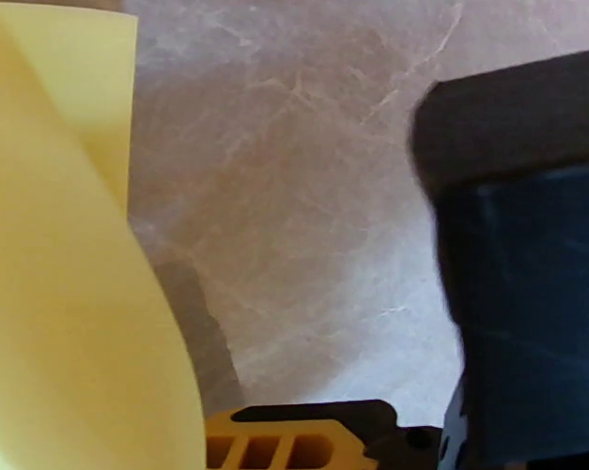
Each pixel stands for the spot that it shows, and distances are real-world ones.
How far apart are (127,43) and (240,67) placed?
33mm

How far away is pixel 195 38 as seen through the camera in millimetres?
140

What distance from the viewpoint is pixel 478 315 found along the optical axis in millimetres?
69

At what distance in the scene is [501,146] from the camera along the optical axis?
0.068 metres

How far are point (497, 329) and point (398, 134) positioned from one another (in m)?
0.145

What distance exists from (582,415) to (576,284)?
2.0 cm

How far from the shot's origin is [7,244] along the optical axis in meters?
0.101

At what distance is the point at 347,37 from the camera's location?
0.180 meters

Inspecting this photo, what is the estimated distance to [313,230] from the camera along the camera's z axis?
0.599 feet

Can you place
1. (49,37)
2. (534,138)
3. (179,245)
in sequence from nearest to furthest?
(534,138) < (49,37) < (179,245)

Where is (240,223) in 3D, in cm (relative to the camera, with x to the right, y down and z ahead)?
(-1.4, -0.3, 16.1)

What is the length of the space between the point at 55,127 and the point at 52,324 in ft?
0.116

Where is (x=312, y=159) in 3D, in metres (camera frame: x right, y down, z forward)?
(0.005, -0.021, 0.177)

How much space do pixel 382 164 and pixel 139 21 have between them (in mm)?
100

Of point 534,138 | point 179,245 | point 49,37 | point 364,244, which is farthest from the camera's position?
point 364,244

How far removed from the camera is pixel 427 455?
0.126 metres

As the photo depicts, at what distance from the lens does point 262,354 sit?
17.6 centimetres

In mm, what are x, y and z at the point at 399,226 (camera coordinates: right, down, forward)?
(36, -3, 216)

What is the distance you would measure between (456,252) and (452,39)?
18.2 centimetres

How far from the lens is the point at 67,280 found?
10.5cm

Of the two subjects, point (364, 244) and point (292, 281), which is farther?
point (364, 244)

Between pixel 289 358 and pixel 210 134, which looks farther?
pixel 289 358

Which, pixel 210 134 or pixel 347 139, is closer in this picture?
pixel 210 134
